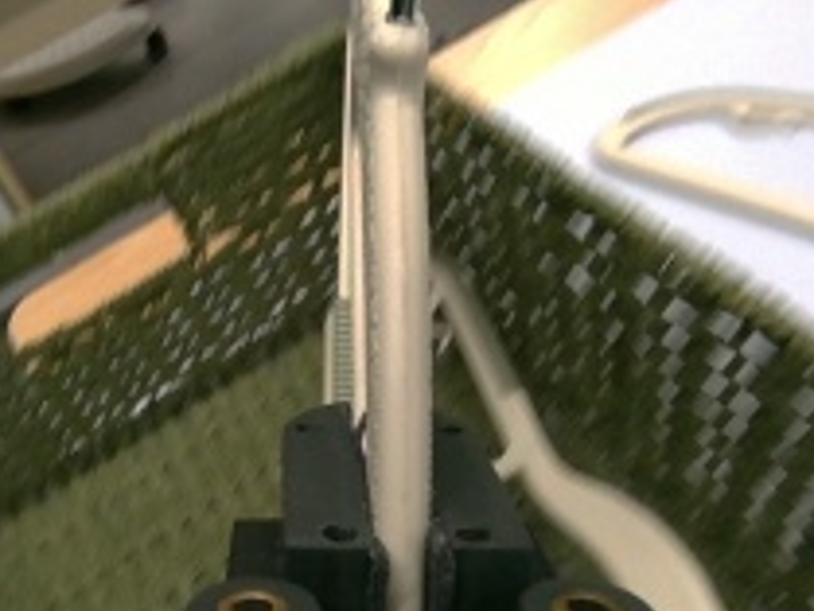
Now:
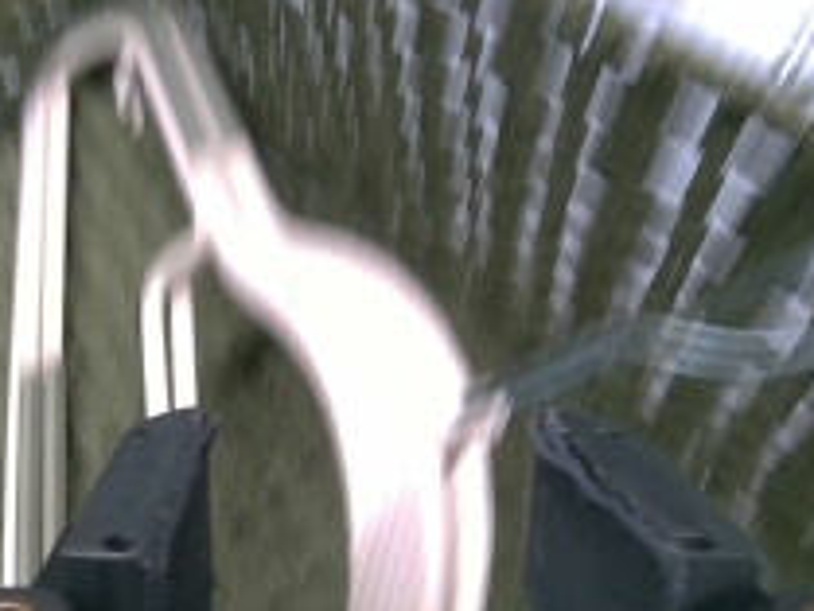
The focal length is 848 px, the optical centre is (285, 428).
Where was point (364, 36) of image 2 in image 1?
[635, 333]
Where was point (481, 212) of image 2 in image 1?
[718, 470]
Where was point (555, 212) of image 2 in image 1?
[789, 490]
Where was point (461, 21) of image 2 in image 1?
[727, 350]
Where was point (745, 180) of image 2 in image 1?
out of view
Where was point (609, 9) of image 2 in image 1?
out of view
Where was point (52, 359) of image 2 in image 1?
hidden
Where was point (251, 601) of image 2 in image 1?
out of view
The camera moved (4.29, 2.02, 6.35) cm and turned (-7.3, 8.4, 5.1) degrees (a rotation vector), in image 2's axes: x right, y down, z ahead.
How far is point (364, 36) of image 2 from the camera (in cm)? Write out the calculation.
Match in image 1: (635, 333)
Lens distortion: small
Corrected for the turn = (635, 333) rotated by (7.3, -8.4, -5.1) degrees = (489, 204)
Shift in y = 204 − 36 = 168 px
Pixels from centre = 204 − 428 = -224 px
Depth = (focal length × move down − pixels from centre × move ahead) / shift = (848 × 2.02 − (-224) × 6.35) / 168 = (1712.96 − (-1422.4)) / 168 = 3135.36 / 168 = 18.7 cm
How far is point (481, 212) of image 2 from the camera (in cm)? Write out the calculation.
Match in image 1: (718, 470)
Lens distortion: small
Corrected for the turn = (718, 470) rotated by (7.3, -8.4, -5.1) degrees = (570, 331)
Shift in y = 331 − 212 = 119 px
Pixels from centre = 331 − 428 = -97 px
Depth = (focal length × move down − pixels from centre × move ahead) / shift = (848 × 2.02 − (-97) × 6.35) / 119 = (1712.96 − (-615.95)) / 119 = 2328.91 / 119 = 19.6 cm
